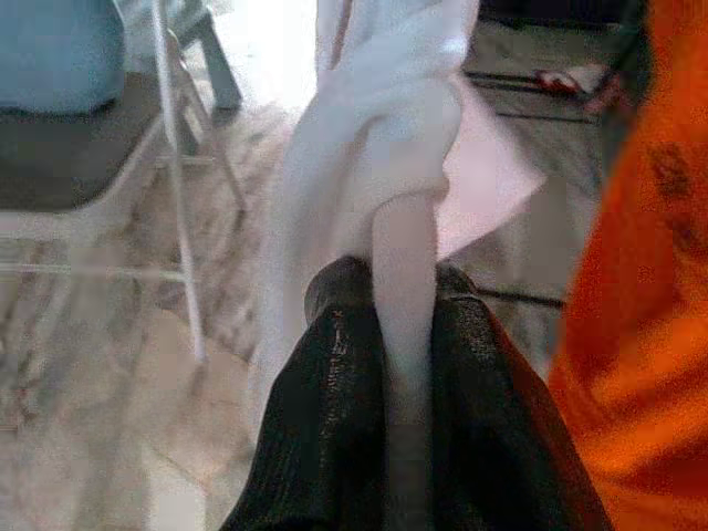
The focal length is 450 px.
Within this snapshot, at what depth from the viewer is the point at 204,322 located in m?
0.868

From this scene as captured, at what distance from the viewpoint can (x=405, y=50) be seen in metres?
0.092

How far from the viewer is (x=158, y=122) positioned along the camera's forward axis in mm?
641

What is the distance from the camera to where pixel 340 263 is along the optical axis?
0.087 meters

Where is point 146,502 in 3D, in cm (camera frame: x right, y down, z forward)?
(-32.1, 37.4, 69.1)

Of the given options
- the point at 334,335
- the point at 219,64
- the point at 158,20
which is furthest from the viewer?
the point at 219,64

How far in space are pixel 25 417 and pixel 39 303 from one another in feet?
0.738

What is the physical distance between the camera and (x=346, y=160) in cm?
9.4

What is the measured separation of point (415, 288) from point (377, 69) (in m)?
0.050

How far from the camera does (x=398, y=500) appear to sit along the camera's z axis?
62mm

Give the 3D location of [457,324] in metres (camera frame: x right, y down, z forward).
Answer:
(0.015, 0.009, 0.065)

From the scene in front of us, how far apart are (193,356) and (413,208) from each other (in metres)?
0.834

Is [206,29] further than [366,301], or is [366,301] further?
[206,29]

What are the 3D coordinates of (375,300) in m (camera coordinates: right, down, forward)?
(0.003, 0.006, 0.070)

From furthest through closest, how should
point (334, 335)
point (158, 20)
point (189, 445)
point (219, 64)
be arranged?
point (219, 64) > point (189, 445) > point (158, 20) > point (334, 335)

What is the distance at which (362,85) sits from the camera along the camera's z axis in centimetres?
9.4

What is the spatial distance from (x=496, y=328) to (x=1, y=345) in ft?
3.408

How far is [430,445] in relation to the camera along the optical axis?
63 millimetres

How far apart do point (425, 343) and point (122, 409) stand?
0.859 metres

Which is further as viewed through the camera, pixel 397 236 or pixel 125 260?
pixel 125 260

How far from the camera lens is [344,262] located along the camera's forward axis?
0.087 m

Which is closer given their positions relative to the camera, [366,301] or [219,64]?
[366,301]

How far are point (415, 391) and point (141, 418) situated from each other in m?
0.837
